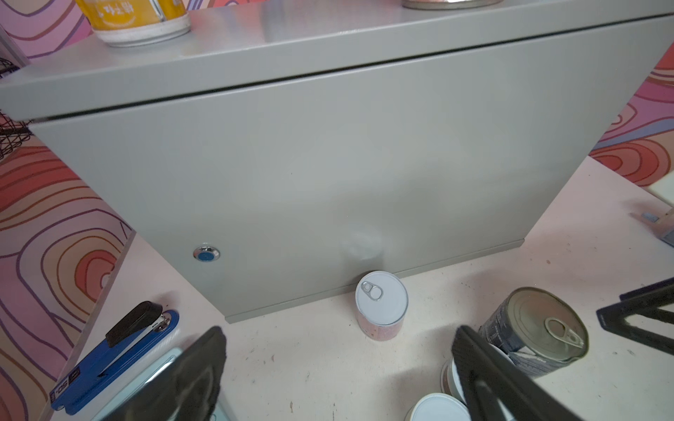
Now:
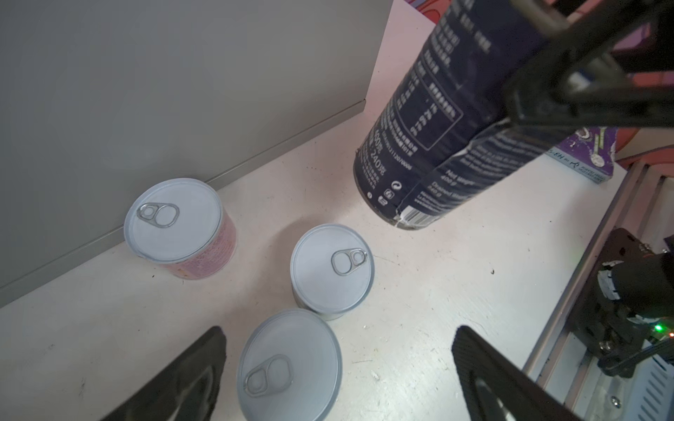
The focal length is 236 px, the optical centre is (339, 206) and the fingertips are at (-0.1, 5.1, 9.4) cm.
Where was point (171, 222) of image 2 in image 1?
[378, 298]
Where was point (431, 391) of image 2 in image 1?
out of view
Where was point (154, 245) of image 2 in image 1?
[367, 309]
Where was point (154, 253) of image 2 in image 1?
[367, 314]
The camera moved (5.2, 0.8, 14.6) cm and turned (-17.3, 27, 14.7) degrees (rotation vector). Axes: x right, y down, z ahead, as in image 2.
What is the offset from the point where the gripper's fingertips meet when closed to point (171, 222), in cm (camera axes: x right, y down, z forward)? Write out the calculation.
Match in image 1: (378, 298)
Lens distortion: small
Corrected for the turn = (378, 298) rotated by (17.3, -27, -14.7) degrees = (278, 225)
Shift in x = 278 - 171 = 107 px
Pixels from centre = 278 - 339 = -61 px
Depth = (focal length · move right - pixels from centre · move ahead) / shift = (236 · 5.2 - (-61) · 14.6) / 107 = (1227.2 - (-890.6)) / 107 = 2117.8 / 107 = 19.8 cm
Right of the camera = (x - centre x) · depth / focal length = (171 - 339) · 19.8 / 236 = -14.1 cm
Down from the camera = (y - centre y) · depth / focal length = (222 - 206) · 19.8 / 236 = 1.3 cm
From the fingertips = (right, down, depth) - fingertips = (-14.1, 1.3, 19.8) - (-0.1, 5.1, 9.4) = (-14.0, -3.8, 10.4) cm
Between the fingers? no
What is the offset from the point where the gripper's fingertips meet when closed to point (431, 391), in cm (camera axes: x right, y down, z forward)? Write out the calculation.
Match in image 1: out of view, so can't triangulate
Depth by eye ≈ 23.0 cm
Right of the camera ≈ 9.0 cm
Down from the camera ≈ 16.9 cm
From the fingertips = (right, down, depth) - fingertips = (9.0, 16.9, 23.0) - (-0.1, 5.1, 9.4) = (9.1, 11.8, 13.6) cm
Between the fingers? no
